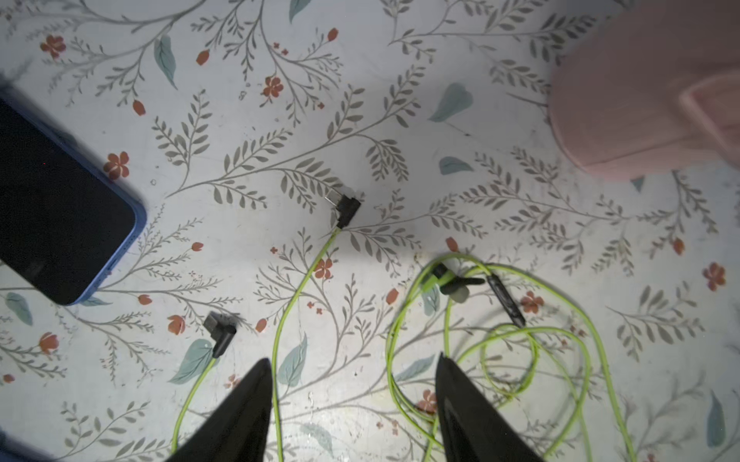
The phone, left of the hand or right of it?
left
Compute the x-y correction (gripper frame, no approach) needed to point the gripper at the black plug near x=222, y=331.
83 millimeters to the left, 34 millimeters down
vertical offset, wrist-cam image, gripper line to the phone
20 millimeters up
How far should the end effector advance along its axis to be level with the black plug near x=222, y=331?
roughly 50 millimeters
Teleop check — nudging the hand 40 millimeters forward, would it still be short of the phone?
yes
